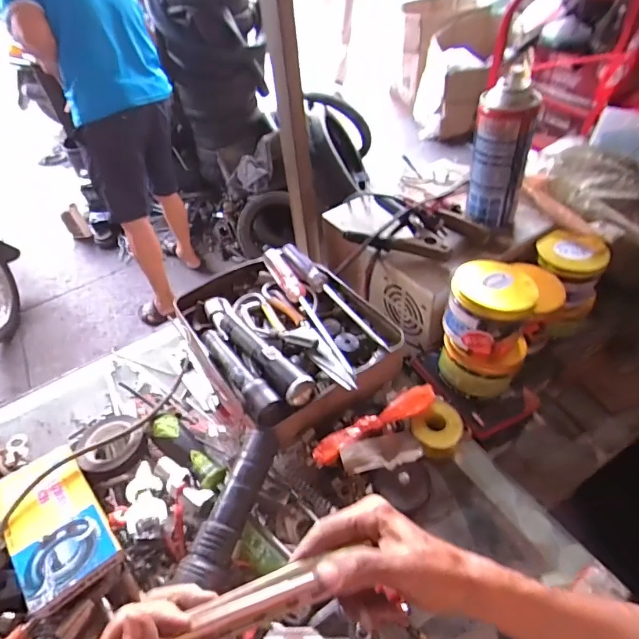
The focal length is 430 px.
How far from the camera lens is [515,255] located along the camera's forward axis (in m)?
0.55

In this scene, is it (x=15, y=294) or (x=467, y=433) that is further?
(x=15, y=294)

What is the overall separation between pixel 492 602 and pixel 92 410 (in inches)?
18.27

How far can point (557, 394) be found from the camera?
1.966ft

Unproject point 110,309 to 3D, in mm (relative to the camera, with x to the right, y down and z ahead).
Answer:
(-1009, -49, 2079)

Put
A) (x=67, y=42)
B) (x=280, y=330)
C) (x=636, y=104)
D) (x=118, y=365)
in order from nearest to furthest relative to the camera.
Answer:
(x=280, y=330) < (x=118, y=365) < (x=636, y=104) < (x=67, y=42)

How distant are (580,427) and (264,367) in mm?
433

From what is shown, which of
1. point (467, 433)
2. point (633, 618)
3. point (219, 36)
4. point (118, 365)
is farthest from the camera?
point (219, 36)

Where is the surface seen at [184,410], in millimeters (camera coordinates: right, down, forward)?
(-160, 108, 510)

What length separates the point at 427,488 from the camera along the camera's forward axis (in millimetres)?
429

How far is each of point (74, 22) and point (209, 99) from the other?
0.90 meters

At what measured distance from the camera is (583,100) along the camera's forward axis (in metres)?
0.95

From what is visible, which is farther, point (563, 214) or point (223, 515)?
point (563, 214)

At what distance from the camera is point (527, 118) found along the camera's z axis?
1.565 feet

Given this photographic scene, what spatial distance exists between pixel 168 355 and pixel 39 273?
2129mm

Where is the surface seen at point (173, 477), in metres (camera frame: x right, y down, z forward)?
(-0.141, 0.153, 0.418)

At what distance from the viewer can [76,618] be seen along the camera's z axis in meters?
0.35

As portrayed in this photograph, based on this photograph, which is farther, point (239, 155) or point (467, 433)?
point (239, 155)

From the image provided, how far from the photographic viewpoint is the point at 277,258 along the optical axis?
58.5 cm

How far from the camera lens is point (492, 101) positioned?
1.615 ft

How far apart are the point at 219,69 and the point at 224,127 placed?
273mm

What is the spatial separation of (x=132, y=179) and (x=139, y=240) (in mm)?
253

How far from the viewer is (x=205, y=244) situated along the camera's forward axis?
2.37 meters
